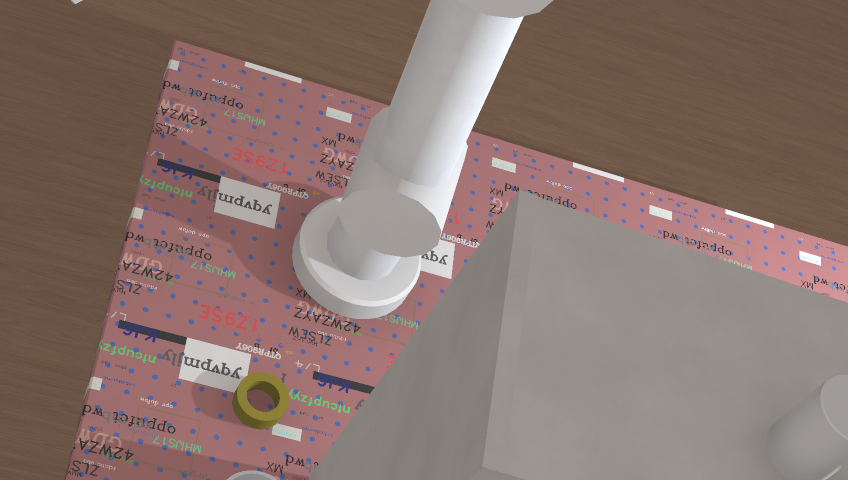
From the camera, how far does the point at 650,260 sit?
111.0cm

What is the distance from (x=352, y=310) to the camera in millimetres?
1591

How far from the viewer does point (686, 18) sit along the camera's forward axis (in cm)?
332.2

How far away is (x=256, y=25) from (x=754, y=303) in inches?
75.55

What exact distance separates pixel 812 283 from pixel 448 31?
2.402ft

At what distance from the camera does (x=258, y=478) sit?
4.491 feet

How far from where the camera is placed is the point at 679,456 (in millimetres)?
1033

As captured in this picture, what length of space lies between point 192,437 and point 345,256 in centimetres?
23.4

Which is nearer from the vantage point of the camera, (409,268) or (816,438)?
(816,438)

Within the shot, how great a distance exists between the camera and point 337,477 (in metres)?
1.378

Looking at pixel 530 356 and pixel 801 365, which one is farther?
pixel 801 365

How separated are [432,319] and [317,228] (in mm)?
403

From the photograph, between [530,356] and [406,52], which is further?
[406,52]

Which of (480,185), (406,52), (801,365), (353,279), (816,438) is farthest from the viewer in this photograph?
(406,52)

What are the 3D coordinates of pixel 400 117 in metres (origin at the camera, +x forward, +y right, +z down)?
(1.404, -0.021, -0.107)

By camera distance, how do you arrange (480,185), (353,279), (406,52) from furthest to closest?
(406,52), (480,185), (353,279)

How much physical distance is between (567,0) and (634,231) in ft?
7.107

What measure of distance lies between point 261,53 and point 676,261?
1.861 m

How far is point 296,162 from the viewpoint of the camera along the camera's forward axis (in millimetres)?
1684

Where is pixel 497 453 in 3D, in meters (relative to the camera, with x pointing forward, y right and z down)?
(0.987, 0.045, 0.131)

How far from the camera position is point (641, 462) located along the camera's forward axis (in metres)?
1.021

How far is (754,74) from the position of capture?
3306mm

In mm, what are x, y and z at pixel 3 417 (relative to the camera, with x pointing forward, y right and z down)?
(2365, -618, 261)
